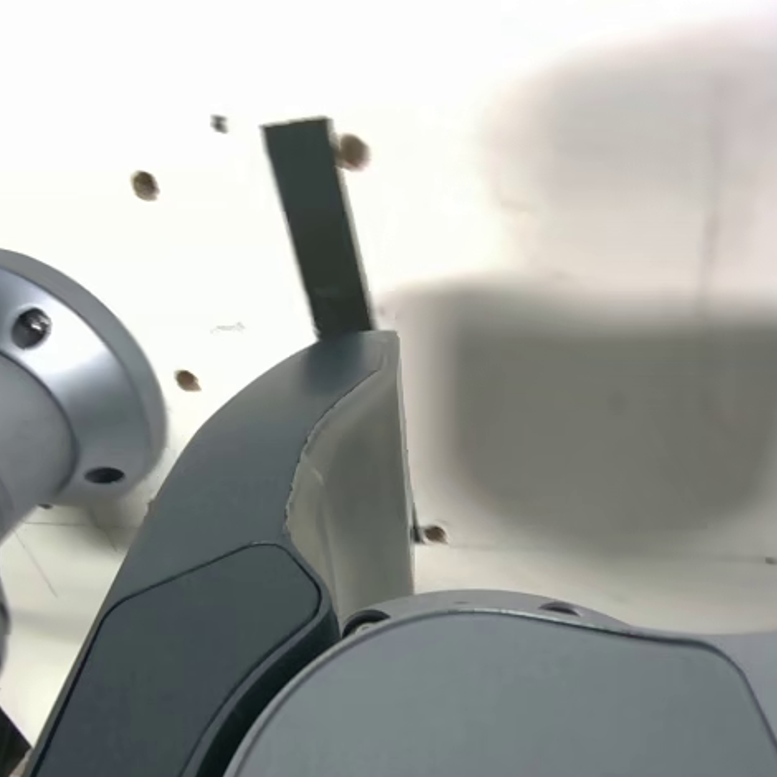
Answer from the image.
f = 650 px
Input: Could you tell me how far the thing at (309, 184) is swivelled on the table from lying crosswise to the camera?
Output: approx. 79°
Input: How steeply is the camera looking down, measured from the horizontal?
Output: approx. 55°
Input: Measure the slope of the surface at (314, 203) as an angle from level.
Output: approx. 0°
